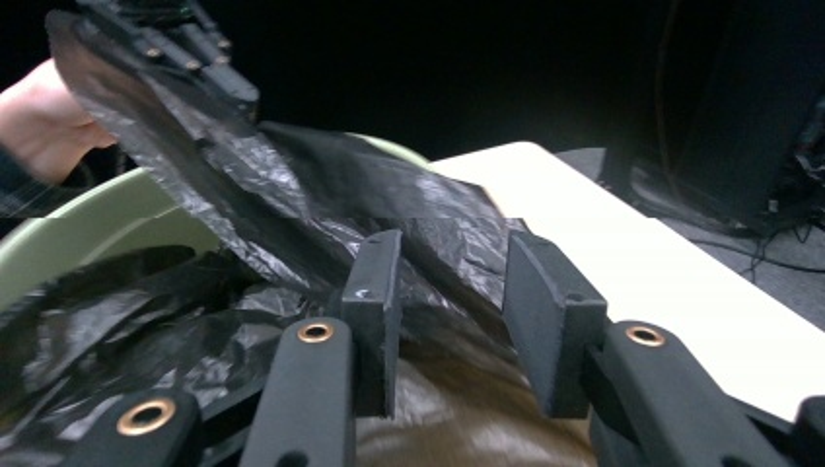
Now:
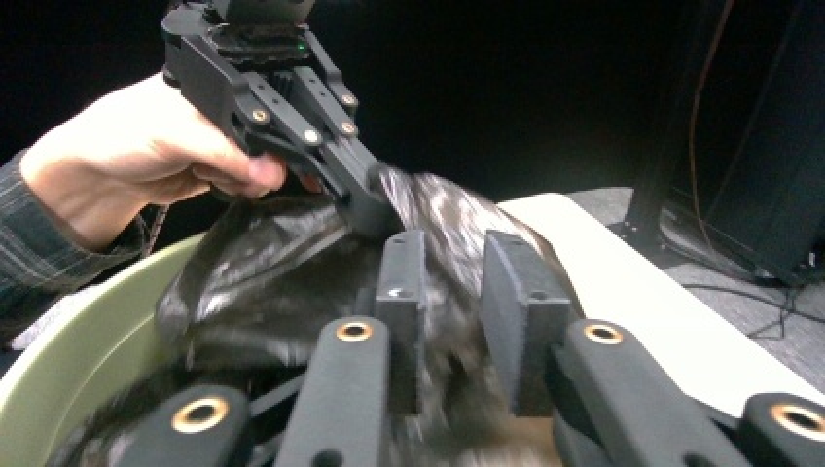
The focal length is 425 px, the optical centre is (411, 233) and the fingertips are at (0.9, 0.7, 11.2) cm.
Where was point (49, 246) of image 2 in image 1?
[13, 184]
